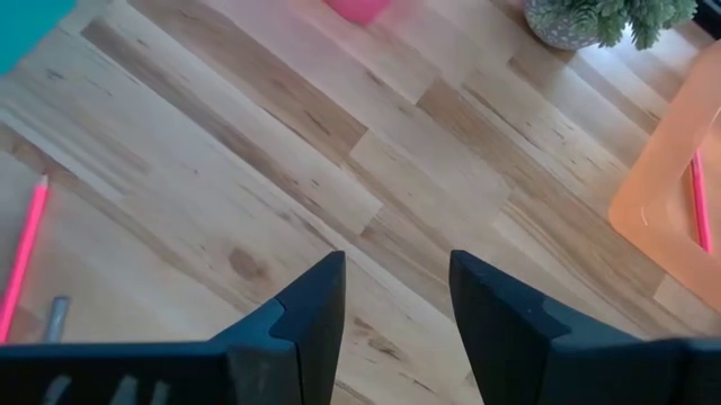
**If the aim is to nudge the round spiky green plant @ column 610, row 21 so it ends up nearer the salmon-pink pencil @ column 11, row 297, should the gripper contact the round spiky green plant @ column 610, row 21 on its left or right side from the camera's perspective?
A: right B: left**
A

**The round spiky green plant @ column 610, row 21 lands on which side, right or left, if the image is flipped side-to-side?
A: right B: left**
B

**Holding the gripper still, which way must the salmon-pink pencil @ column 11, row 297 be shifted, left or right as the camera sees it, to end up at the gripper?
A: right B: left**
A

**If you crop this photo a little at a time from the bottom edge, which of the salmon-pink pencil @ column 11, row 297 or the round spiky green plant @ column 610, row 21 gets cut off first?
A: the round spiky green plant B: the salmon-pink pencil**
B

